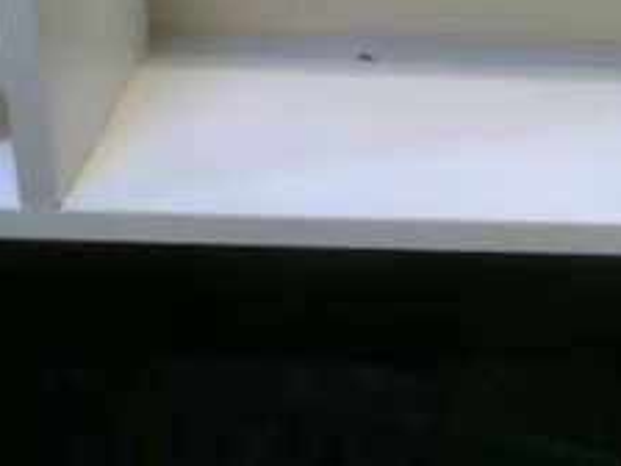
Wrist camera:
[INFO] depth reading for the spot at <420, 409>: 0.357 metres
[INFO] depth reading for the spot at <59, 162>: 0.310 metres
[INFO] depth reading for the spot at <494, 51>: 0.465 metres
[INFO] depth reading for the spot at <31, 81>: 0.291 metres
